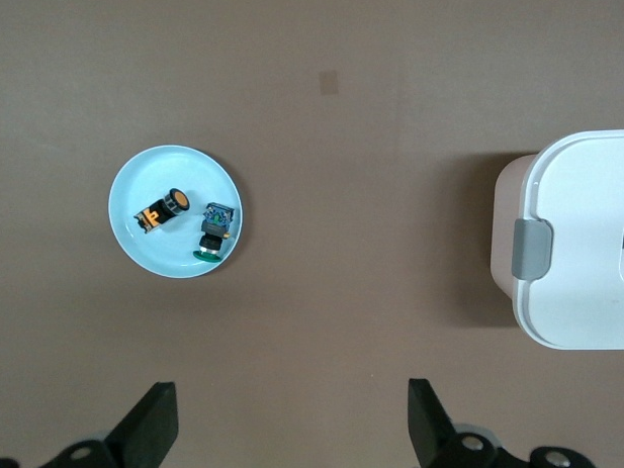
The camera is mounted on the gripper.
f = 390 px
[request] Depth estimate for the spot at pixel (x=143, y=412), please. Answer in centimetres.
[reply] 12.5 cm
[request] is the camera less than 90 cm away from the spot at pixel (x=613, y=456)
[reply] yes
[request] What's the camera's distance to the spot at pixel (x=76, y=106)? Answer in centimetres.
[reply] 53.9 cm
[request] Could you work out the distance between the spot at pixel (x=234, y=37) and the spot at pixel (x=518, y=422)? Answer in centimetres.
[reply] 71.2 cm
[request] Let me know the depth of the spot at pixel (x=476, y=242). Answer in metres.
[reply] 0.559 m
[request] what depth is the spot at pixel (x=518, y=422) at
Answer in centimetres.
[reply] 60.9 cm
